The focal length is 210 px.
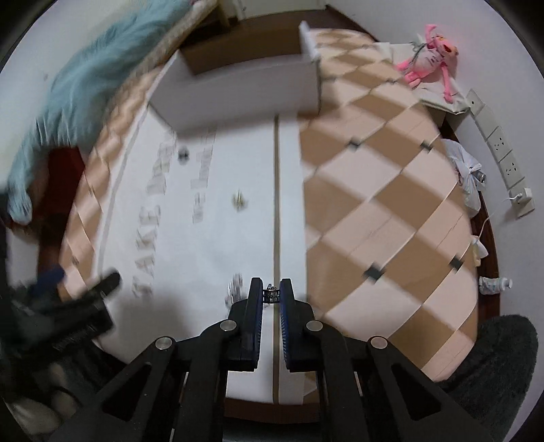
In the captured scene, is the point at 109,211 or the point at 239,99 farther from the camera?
the point at 109,211

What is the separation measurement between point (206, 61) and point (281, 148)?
0.646 ft

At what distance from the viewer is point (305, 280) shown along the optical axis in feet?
0.517

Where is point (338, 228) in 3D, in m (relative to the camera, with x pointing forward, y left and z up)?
(0.163, -0.055, 0.002)

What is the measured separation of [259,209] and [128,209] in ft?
0.563

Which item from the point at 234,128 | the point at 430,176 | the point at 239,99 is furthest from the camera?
the point at 234,128

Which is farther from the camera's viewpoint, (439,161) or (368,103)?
(368,103)

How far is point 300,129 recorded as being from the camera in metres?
0.198

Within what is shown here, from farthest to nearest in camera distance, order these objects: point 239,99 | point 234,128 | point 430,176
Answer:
point 234,128, point 239,99, point 430,176

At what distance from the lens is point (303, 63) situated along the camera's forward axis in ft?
0.457

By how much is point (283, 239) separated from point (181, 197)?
11.5cm

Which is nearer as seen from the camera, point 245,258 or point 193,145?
point 245,258

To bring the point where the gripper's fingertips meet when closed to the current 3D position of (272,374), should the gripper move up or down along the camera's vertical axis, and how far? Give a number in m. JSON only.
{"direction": "down", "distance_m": 0.079}

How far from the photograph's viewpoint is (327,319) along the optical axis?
0.477 feet

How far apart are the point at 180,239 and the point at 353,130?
0.672ft

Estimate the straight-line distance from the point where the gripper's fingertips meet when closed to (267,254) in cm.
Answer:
4.4

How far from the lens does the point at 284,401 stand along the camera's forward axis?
133 millimetres

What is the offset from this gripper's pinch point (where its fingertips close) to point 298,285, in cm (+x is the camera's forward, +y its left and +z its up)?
(2.8, -2.1, -0.5)

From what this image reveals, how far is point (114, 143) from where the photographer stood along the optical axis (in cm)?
27.5

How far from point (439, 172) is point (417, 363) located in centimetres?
18.0

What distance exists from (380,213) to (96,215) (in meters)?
0.359

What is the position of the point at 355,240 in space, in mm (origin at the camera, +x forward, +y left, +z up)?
(158, -68, -7)

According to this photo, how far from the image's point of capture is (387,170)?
167mm

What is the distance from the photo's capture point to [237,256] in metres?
0.173

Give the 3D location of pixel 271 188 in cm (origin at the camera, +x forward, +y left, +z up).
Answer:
(18.4, -0.1, 3.8)

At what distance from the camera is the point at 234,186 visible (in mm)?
193

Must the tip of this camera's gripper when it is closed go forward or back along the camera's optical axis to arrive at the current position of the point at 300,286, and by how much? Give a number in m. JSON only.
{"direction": "forward", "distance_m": 0.028}
